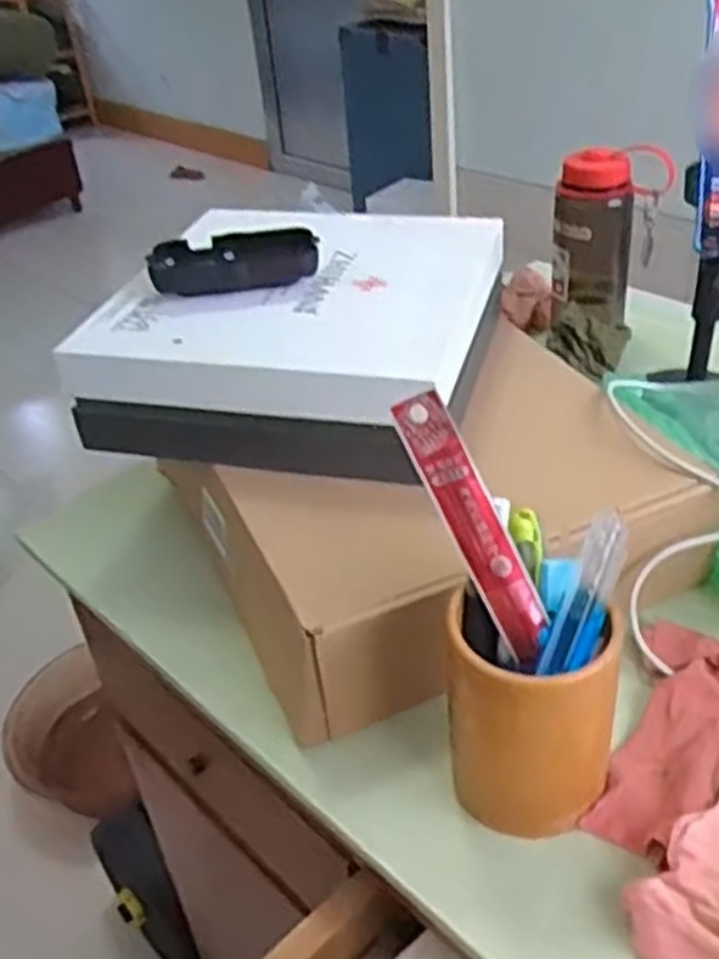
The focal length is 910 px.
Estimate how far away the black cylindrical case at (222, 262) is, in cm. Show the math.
Edges: (147, 272), (319, 253)
Physical span ≈ 11.7 cm
Span in pixels = sqrt((319 - 147)^2 + (272 - 253)^2) = 173 px
Distance = focal length * physical span / span in pixels = 910 * 11.7 / 173 = 61.5 cm
